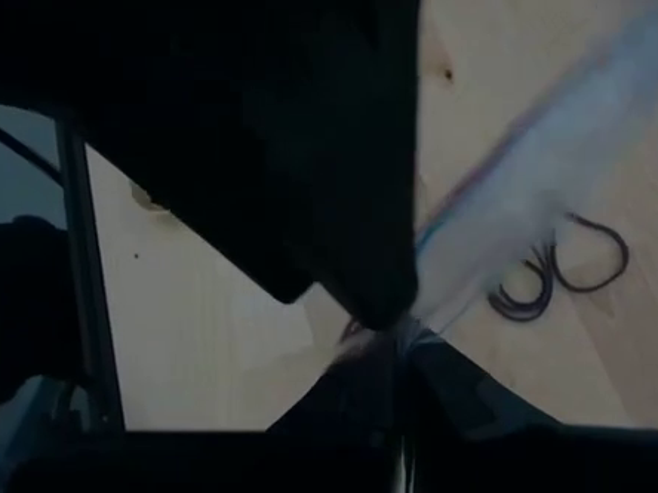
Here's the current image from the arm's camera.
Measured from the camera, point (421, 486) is 75 mm away.
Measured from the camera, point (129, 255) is 304 mm away.
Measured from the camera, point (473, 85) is 280 mm away.
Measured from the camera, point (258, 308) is 271 mm away.
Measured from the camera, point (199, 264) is 289 mm away.
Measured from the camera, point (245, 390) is 258 mm away.
